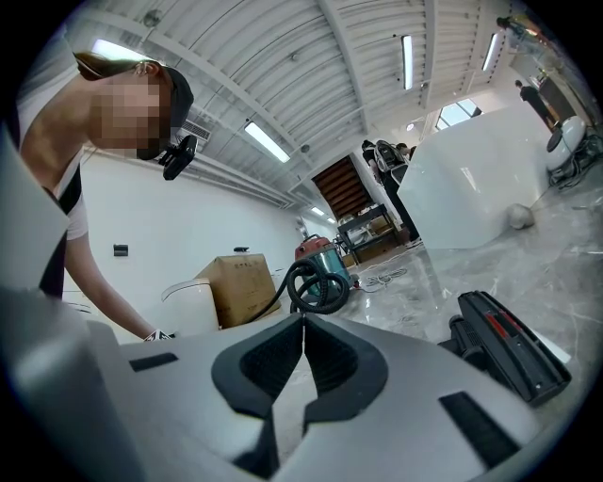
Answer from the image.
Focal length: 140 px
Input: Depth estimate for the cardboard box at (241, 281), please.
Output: 47.3 in.
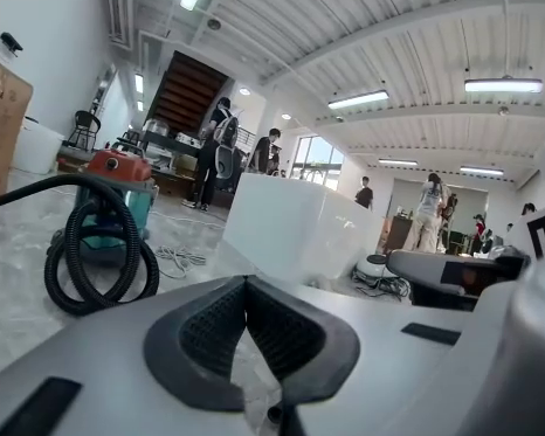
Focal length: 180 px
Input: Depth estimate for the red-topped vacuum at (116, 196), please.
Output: 14.8 in.
